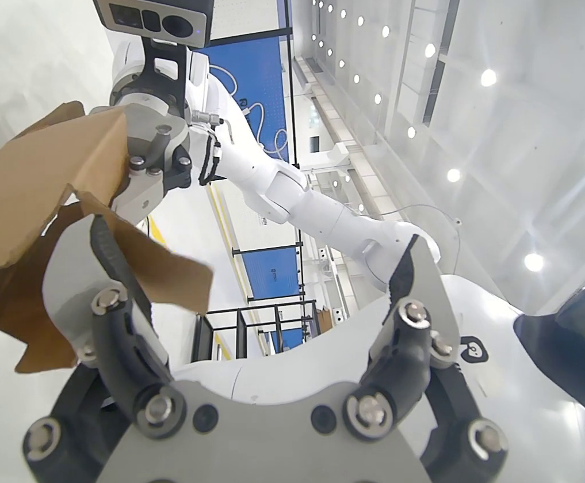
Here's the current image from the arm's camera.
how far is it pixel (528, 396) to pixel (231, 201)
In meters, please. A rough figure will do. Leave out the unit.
3.63
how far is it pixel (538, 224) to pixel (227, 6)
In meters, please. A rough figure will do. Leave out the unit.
4.33
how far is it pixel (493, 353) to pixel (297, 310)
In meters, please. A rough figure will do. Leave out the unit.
3.76
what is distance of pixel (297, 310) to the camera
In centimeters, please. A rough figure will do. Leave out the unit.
399
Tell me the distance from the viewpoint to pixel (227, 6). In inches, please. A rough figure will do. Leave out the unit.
87
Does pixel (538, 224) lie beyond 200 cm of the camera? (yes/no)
Yes.
